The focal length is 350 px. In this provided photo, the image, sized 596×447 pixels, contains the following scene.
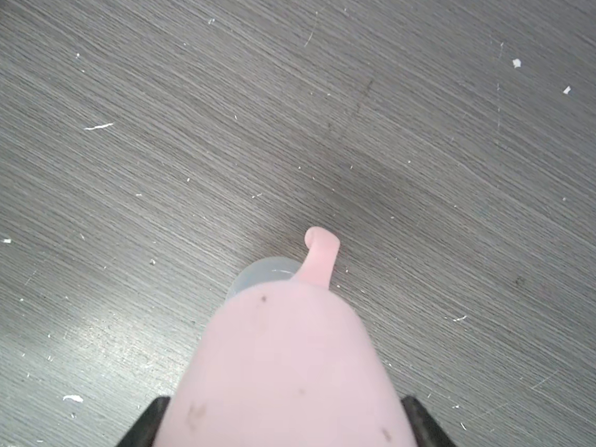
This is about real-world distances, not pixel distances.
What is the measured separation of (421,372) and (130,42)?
0.359 m

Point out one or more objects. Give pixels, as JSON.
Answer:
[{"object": "pink cap", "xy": [286, 385]}]

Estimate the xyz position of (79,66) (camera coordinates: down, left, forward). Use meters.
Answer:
(-0.121, 0.181, 0.284)

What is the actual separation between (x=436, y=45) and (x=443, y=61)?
1.4cm

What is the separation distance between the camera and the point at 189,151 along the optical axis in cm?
29.2

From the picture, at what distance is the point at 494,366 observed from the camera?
0.315 metres

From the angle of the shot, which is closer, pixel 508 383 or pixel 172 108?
pixel 172 108

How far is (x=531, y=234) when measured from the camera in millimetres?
312

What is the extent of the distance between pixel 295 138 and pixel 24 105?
0.739 ft

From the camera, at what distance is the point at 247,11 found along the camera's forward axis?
0.290 metres

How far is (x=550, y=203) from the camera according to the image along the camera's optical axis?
312 mm

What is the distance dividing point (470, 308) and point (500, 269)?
41 mm

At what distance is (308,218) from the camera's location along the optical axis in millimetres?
300

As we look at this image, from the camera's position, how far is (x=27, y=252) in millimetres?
289

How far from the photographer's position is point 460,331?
31.2cm

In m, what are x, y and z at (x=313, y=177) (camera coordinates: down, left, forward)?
(-0.037, -0.012, 0.299)
